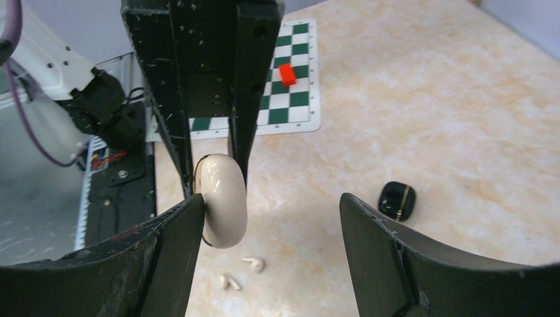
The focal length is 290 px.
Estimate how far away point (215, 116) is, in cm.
21.8
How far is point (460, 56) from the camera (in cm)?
51.7
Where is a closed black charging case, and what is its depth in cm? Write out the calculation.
Location: (397, 200)
Opposite edges: (380, 195), (414, 207)
Apparent span = √((414 − 380)² + (207 − 195)²) = 36 px
Real span ≈ 4.4 cm
Depth = focal length × real span ÷ apparent span = 290 × 4.4 ÷ 36 = 35.4 cm
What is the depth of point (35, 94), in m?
0.68
